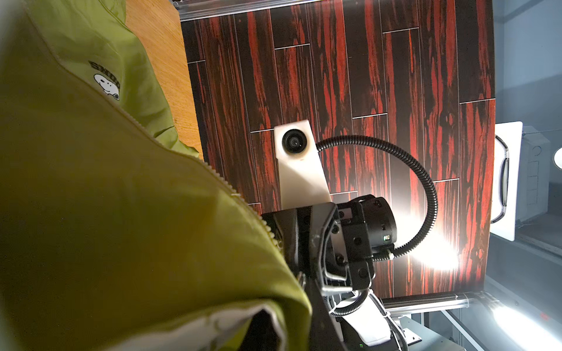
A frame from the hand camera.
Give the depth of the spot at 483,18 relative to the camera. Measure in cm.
~59.6 centimeters.
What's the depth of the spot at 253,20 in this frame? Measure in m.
~0.602 meters.
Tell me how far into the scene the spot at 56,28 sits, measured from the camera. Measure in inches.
~9.0 inches.
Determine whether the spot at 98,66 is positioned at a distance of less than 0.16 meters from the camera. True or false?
False.
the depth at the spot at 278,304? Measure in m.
~0.068 meters.
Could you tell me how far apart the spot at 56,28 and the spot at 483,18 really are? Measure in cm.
~97.7 centimeters.
